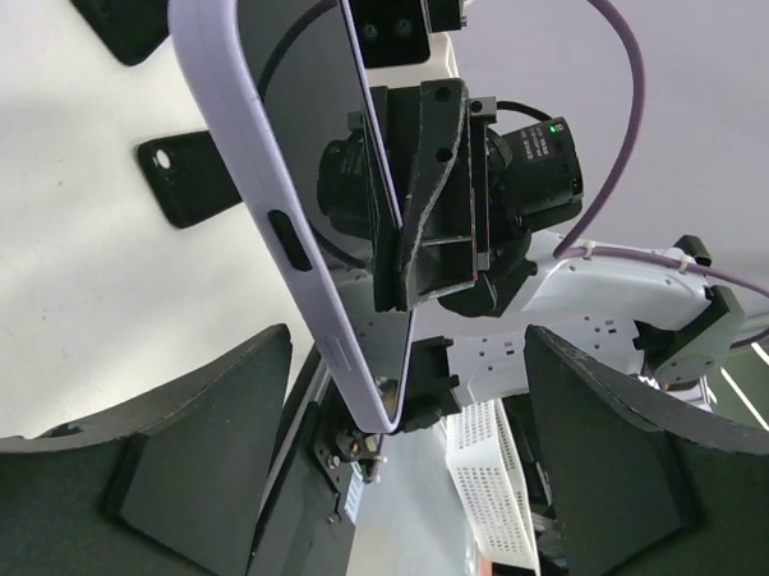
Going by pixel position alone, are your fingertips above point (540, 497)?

Yes.

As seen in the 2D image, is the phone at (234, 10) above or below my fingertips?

Above.

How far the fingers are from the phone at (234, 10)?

9.5 cm.

